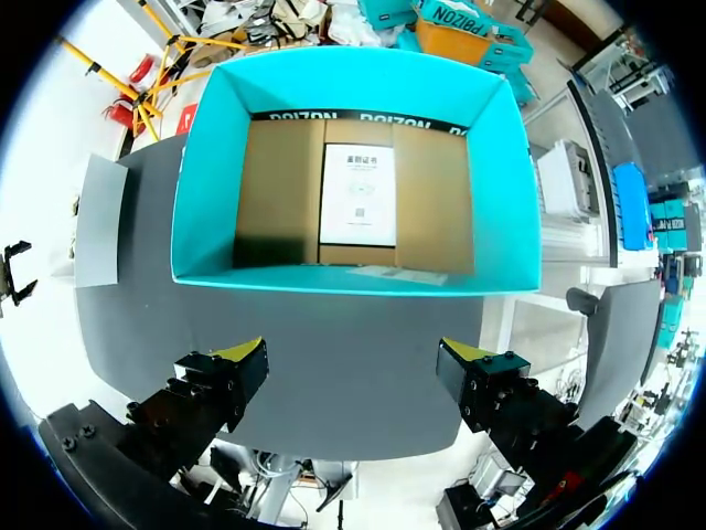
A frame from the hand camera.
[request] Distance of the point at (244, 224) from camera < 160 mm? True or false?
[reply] false
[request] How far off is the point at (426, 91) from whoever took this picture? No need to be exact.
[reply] about 255 mm
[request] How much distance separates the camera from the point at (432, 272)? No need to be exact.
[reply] about 334 mm
